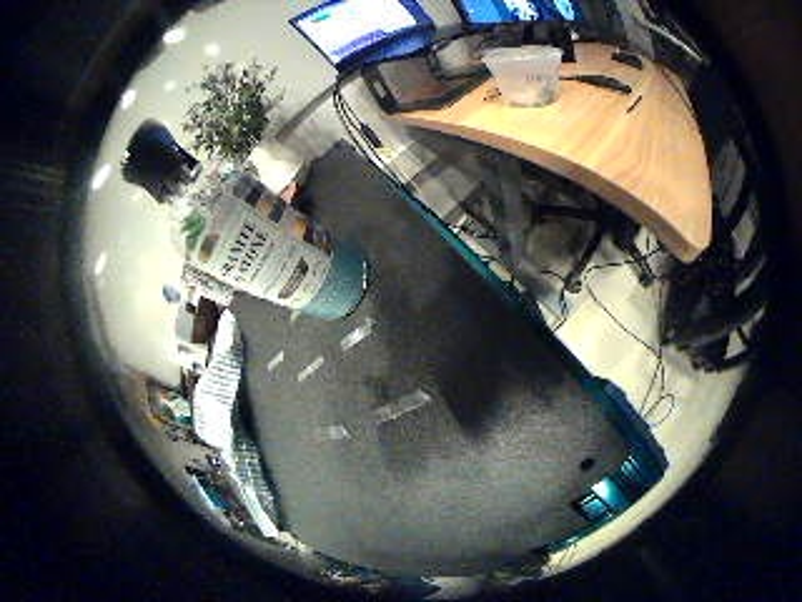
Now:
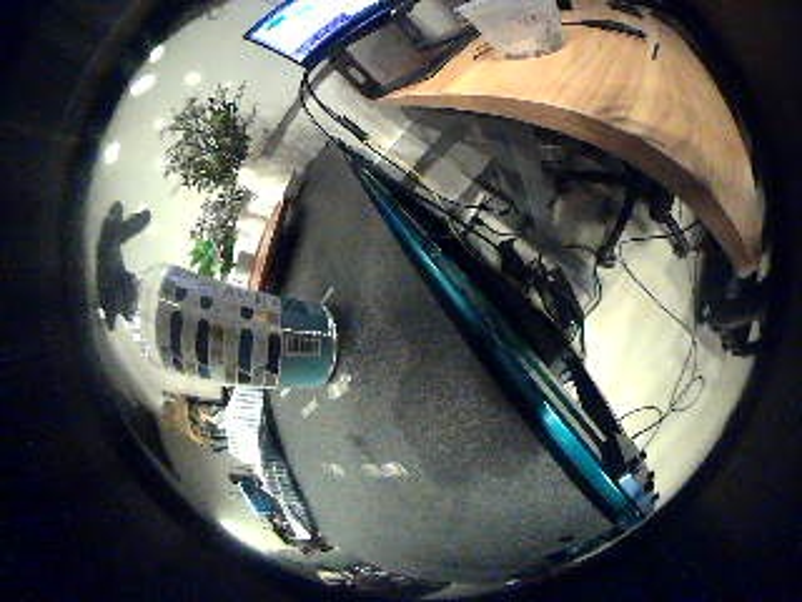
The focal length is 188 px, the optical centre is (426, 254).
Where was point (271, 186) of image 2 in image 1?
[282, 171]
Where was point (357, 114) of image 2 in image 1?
[371, 123]
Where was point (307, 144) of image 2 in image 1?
[316, 142]
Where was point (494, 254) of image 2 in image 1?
hidden
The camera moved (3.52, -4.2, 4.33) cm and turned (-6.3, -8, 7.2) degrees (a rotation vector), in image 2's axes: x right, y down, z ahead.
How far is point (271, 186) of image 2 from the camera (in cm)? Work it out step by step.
Same point in image 1: (282, 171)
Lens distortion: too large to triangulate
Estimated depth ≈ 34.5 cm
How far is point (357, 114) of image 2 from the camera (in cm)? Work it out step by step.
Same point in image 1: (371, 123)
Lens distortion: too large to triangulate
Estimated depth ≈ 50.1 cm
